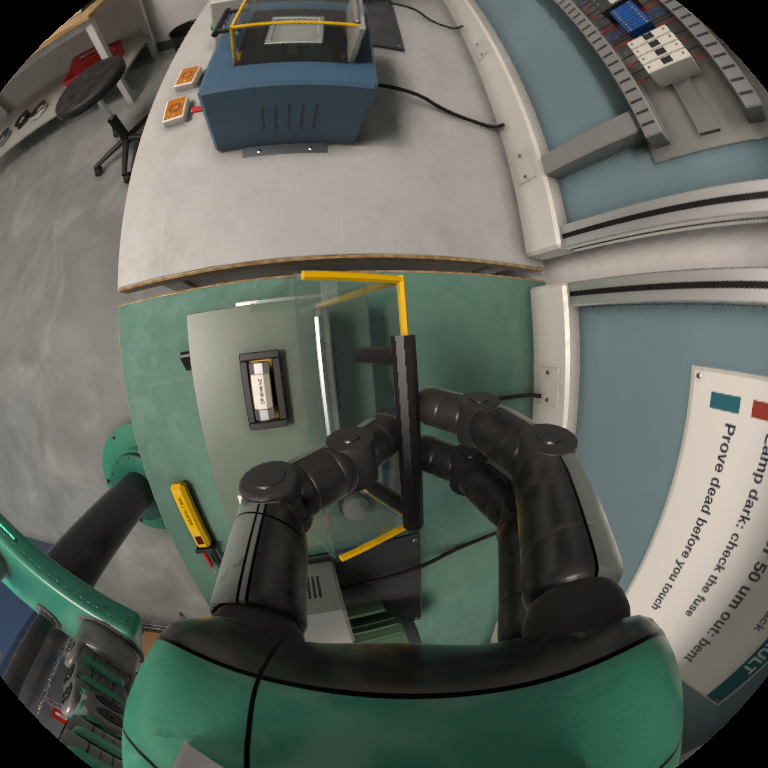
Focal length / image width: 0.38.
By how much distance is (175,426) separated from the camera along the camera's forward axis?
33.9cm

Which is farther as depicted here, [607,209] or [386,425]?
[607,209]

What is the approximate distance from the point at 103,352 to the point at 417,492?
1.48 meters

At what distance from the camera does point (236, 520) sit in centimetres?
6.5

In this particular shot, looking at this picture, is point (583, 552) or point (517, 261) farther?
point (517, 261)

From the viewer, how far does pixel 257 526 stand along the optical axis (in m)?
0.06

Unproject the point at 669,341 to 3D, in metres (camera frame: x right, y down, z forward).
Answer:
(0.385, -0.057, 0.254)

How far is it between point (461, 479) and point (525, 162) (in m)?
0.58

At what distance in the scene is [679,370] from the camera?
243 mm

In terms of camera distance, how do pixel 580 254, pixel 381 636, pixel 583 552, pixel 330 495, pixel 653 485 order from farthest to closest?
pixel 580 254 → pixel 381 636 → pixel 653 485 → pixel 330 495 → pixel 583 552

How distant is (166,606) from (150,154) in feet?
7.05

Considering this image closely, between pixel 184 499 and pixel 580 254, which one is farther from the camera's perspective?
pixel 580 254

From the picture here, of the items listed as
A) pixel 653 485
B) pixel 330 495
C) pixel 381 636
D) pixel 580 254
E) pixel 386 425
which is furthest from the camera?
pixel 580 254

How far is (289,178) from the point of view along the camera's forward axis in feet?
1.10

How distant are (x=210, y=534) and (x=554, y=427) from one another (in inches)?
19.73

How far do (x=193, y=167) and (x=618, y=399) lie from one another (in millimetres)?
746

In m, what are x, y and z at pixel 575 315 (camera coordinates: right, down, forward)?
(0.323, -0.116, 0.408)

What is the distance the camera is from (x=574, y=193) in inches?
13.59

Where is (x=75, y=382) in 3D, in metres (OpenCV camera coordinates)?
(-1.461, -0.007, 0.817)

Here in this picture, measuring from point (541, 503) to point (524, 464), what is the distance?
1.7 cm

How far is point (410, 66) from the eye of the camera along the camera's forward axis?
1.122 ft

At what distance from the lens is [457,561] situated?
20.59 inches

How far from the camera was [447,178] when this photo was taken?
0.40 metres
